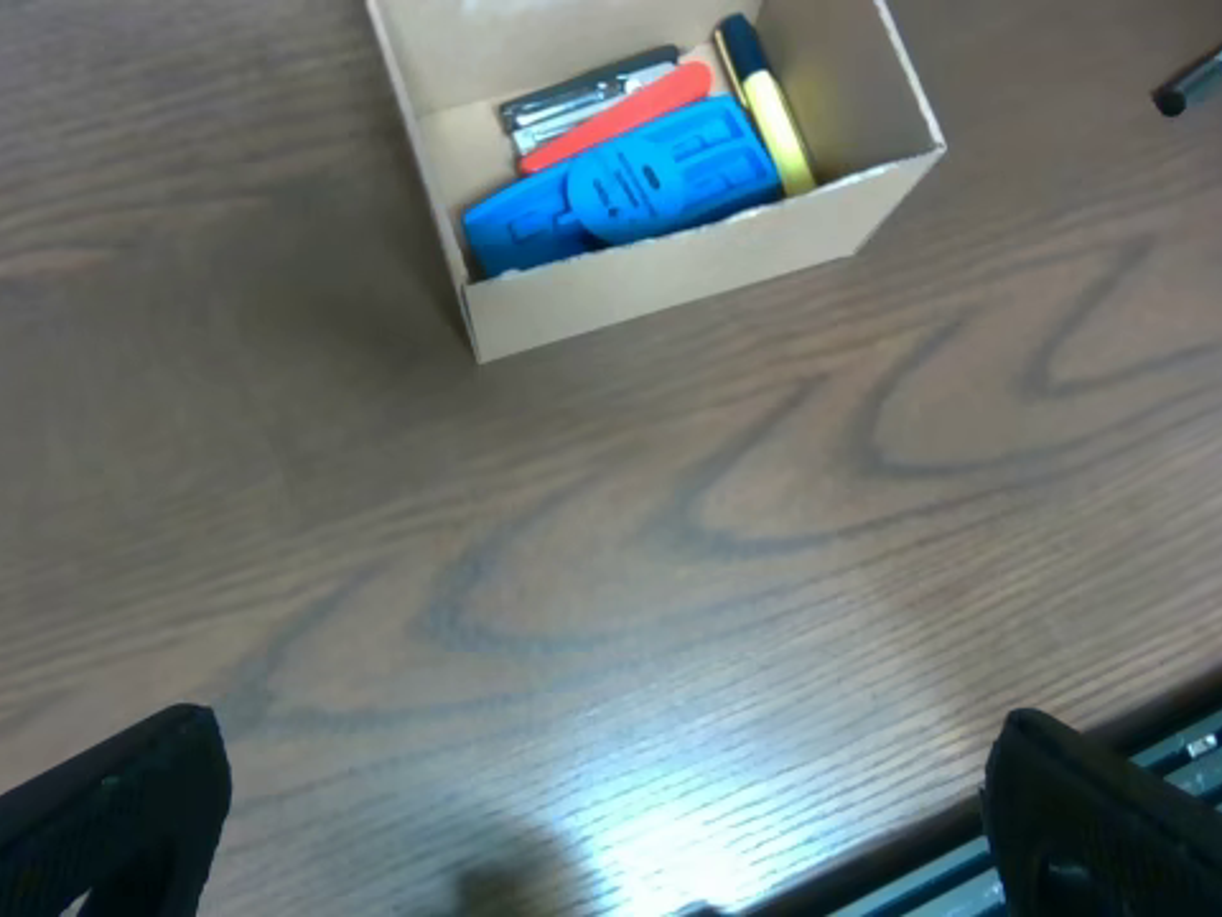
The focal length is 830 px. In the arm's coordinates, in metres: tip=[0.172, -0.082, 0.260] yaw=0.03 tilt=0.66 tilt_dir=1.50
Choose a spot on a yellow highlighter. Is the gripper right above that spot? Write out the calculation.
Yellow highlighter: at (754, 85)
Where the gripper would land: (547, 659)
Gap right in the image: about 0.092 m
Gap up in the image: about 0.267 m
Image right, in the arm's axes = (cos(yaw), sin(yaw)) = (cos(0.03), sin(0.03)) = (1.000, 0.030)
Image up, in the arm's axes = (-sin(yaw), cos(yaw)) = (-0.030, 1.000)
Move = gap right * image right + gap up * image up = 0.092 * (1.000, 0.030) + 0.267 * (-0.030, 1.000) = (0.084, 0.270) m
Goal = tip + move = (0.172, -0.082) + (0.084, 0.270) = (0.256, 0.188) m
Distance to move = sqrt(0.084^2 + 0.270^2) = 0.283 m
Lined up (within 0.02 m)? 0.283 >= 0.02, so no
